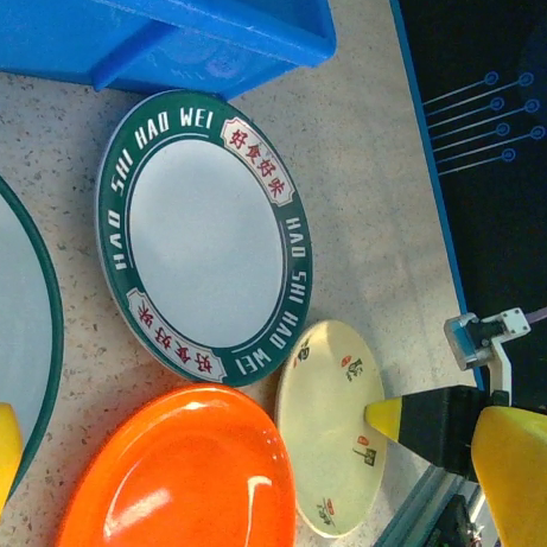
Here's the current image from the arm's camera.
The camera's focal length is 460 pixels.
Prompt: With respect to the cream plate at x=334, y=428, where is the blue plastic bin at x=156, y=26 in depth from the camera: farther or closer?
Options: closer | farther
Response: closer

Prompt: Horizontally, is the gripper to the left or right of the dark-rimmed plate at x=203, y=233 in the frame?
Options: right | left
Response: right

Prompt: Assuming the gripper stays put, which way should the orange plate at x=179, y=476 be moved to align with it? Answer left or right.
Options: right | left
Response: right

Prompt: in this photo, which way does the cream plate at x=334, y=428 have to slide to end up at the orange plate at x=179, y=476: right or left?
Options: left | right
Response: left

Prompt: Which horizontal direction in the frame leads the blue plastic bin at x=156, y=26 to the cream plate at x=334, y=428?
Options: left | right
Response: right

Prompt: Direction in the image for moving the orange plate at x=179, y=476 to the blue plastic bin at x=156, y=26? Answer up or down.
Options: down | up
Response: up

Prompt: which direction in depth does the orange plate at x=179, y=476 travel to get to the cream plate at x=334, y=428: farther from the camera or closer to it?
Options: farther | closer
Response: farther

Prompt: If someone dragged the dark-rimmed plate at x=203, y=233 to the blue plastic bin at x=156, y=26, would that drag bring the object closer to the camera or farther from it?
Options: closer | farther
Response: closer

